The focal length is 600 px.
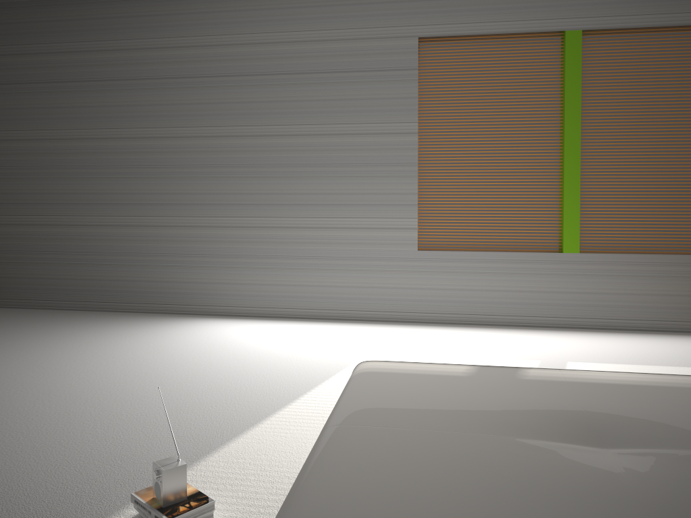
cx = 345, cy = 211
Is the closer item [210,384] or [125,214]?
[210,384]

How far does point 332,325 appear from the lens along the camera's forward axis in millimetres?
5366

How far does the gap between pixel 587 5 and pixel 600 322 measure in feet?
9.00

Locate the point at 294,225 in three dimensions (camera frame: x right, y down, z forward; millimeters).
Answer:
(-481, 135, 5630)

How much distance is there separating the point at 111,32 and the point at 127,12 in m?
0.26

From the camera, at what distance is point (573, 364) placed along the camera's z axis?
4.14 meters

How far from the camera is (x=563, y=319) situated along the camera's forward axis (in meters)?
5.24

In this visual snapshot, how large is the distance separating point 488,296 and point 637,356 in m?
1.35

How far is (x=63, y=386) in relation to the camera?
3.68 meters

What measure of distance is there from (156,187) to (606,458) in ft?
16.7

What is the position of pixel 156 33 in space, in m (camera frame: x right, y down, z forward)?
(-1.84, -1.73, 5.81)

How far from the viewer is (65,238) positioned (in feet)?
19.8

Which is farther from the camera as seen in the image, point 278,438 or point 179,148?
point 179,148

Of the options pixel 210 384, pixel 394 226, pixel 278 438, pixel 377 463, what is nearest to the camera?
pixel 377 463

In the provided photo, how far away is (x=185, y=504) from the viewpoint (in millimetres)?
2098

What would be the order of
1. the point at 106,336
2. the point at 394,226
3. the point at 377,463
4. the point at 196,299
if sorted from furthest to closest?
the point at 196,299, the point at 394,226, the point at 106,336, the point at 377,463

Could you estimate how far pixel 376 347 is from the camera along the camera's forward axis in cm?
461

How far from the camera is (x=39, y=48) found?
6.02 m

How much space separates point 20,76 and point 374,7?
3.66 metres

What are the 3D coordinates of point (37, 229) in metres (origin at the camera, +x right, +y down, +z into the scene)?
(-3.14, 0.19, 6.09)

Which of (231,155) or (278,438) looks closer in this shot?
(278,438)

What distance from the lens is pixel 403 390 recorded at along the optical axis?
203cm

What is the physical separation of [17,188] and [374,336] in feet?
13.1
